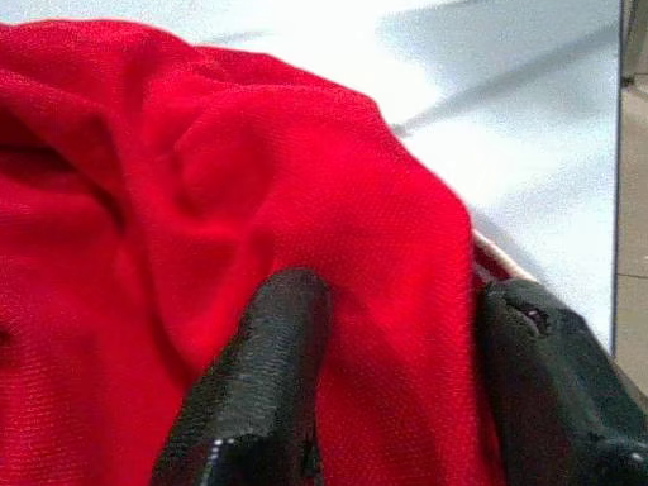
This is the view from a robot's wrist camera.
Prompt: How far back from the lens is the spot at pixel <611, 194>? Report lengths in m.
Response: about 0.145 m

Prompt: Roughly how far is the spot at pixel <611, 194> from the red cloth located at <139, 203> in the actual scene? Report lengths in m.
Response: about 0.132 m

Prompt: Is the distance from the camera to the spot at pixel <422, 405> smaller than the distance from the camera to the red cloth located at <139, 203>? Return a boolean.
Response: true

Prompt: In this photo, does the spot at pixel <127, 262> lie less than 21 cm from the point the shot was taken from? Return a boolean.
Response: true

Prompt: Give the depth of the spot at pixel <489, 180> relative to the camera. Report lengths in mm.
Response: about 158 mm

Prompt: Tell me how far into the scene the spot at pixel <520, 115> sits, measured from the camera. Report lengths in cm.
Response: about 17.0 cm

